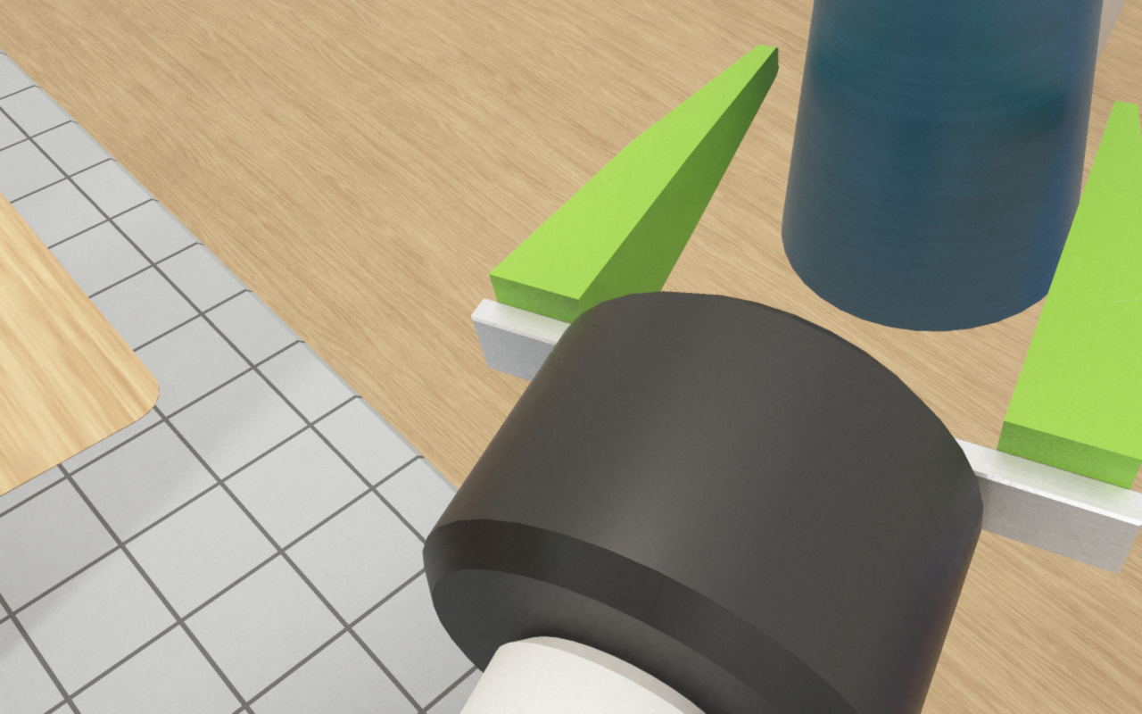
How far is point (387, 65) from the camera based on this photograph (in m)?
1.56

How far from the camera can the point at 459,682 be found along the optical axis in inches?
9.45

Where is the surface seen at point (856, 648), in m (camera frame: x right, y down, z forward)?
(0.037, 0.038, 0.135)

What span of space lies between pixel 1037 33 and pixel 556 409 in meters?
0.13

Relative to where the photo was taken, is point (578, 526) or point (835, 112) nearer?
point (578, 526)

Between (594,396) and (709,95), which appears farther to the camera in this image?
(709,95)

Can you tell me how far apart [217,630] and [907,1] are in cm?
20.5

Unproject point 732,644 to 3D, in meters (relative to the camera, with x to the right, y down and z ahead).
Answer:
(0.020, 0.036, 0.130)

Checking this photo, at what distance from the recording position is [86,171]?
1.152 ft

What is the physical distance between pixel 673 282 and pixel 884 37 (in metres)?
1.07

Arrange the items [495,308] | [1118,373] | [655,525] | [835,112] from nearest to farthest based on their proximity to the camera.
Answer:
[655,525]
[1118,373]
[495,308]
[835,112]

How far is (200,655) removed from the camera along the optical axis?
24.2 cm

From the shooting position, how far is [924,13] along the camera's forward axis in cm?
21.1

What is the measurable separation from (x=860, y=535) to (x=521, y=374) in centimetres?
9.1

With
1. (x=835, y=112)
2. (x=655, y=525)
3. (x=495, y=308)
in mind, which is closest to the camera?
(x=655, y=525)

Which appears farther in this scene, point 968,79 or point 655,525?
point 968,79

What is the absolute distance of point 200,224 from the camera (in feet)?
4.34

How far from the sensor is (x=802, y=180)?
0.875 ft

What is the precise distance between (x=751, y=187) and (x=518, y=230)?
1.066 feet

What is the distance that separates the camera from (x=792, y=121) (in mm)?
1515

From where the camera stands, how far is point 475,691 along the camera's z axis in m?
0.15

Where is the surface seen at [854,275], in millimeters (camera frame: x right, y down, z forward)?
(71, -21, 264)

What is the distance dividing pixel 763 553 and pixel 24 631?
191 mm
